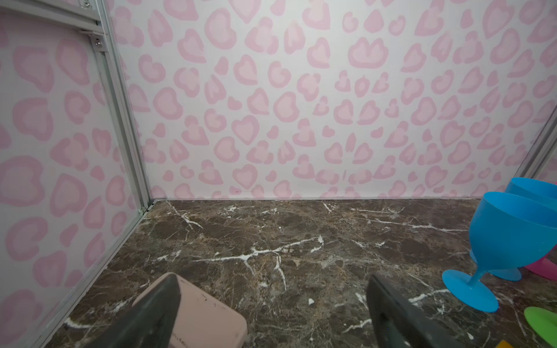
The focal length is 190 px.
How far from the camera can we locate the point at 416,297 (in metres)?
0.333

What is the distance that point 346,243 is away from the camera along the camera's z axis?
1.425 ft

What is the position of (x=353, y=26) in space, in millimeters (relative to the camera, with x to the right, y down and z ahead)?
(194, -324, 457)

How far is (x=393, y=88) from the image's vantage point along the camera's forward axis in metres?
0.516

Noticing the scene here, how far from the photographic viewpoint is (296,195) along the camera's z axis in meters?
0.620

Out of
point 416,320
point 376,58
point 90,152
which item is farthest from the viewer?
point 376,58

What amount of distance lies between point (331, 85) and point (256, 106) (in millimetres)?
200

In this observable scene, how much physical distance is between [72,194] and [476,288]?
760 mm

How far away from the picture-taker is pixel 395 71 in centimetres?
50.1

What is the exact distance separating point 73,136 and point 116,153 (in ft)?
0.356

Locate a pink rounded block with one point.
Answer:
(204,316)

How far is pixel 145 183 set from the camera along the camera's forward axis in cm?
55.1

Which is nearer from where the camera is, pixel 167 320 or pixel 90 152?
pixel 167 320

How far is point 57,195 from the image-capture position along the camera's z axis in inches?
13.46

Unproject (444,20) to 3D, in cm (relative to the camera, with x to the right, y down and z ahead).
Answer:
(41.5, -34.3, 46.5)

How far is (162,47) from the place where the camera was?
441 mm

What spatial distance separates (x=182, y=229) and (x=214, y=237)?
0.082 meters

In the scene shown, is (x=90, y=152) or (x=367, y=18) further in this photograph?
(x=367, y=18)
